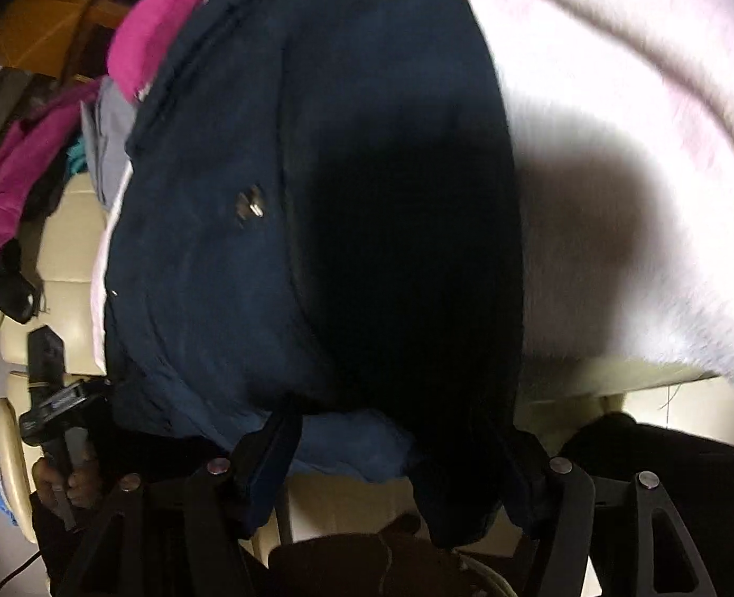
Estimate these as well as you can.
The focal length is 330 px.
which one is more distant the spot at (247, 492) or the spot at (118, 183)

spot at (118, 183)

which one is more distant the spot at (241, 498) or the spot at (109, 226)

spot at (109, 226)

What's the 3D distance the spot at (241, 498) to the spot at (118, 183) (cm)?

56.4

